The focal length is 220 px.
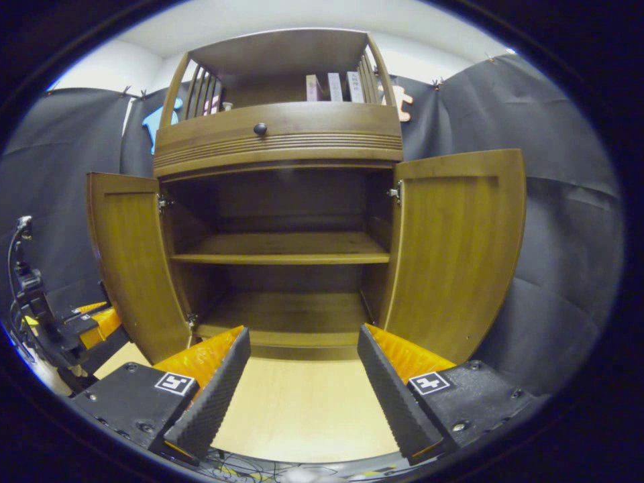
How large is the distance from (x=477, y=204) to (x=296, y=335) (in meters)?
0.58

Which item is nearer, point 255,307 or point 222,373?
point 222,373

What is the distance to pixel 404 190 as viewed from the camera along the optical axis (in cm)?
38.7

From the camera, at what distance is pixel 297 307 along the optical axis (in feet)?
2.42

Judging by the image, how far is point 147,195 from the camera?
35.4cm

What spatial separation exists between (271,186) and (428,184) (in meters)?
0.59

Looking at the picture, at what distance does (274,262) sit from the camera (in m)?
0.45

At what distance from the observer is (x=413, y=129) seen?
2.984ft

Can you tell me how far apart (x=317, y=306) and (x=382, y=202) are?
47.1 centimetres

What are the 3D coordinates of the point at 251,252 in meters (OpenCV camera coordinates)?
(-0.168, 0.030, 0.489)

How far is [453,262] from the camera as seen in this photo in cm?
25.9

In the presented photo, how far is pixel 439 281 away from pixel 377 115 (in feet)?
1.23

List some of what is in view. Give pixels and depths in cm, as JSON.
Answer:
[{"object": "round dark knob", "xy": [259, 128], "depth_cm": 35.1}]

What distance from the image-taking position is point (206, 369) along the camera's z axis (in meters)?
0.08

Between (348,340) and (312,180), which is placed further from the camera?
(312,180)

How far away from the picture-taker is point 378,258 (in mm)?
456

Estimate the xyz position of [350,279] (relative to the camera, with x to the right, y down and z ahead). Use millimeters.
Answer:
(119, 175, 860)

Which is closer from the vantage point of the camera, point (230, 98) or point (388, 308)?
point (388, 308)
